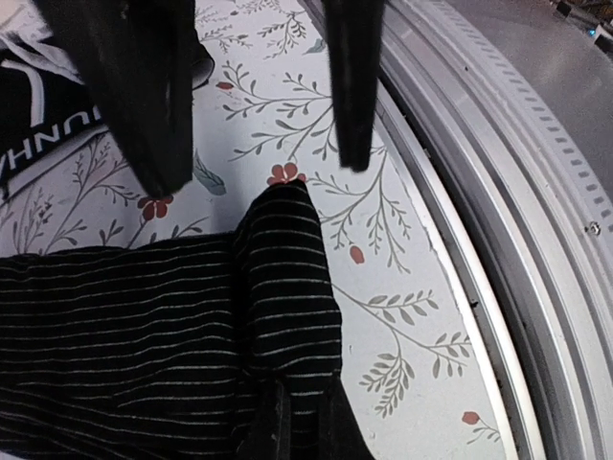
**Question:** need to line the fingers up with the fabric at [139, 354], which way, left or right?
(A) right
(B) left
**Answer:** B

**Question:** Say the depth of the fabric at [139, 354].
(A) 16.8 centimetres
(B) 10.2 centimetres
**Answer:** B

